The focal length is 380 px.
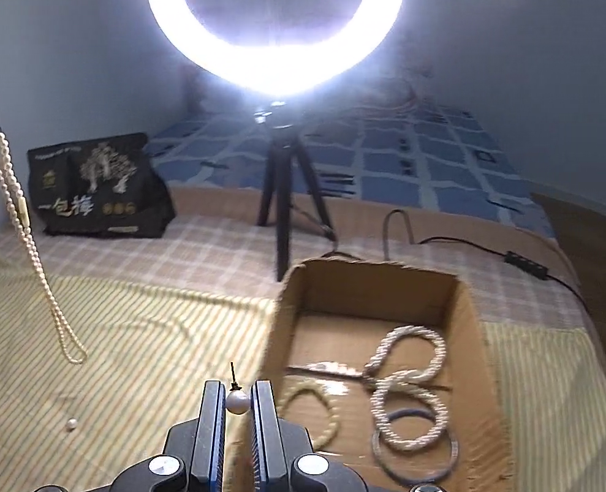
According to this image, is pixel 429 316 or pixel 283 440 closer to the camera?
pixel 283 440

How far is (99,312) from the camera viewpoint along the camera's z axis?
377 mm

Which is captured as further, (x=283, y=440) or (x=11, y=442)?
(x=11, y=442)

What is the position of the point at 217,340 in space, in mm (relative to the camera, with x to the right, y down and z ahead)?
(-82, 92, 352)

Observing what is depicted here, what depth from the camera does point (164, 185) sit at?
0.516 m

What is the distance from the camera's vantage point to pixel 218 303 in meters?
0.393

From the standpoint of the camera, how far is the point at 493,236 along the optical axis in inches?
21.24

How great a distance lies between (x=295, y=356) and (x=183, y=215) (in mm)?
328

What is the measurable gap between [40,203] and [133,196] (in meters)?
0.181

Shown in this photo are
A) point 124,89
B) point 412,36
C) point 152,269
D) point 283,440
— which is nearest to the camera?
point 283,440

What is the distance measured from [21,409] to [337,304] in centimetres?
33.6

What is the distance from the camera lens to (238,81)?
38.1cm

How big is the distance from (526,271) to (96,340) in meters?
0.554

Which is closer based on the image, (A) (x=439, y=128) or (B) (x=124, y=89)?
(B) (x=124, y=89)

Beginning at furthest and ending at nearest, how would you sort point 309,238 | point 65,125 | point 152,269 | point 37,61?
point 65,125 → point 37,61 → point 309,238 → point 152,269

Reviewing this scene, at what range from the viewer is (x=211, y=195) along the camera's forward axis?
621 millimetres

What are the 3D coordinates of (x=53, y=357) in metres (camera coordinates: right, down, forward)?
(-0.261, 0.113, 0.320)

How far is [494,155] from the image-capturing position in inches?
37.58

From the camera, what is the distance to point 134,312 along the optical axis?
38.3 cm

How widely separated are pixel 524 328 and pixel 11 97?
0.898m

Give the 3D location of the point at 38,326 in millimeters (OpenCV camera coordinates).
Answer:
(-305, 87, 353)

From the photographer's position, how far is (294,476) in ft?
0.235

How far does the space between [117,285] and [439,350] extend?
14.48 inches
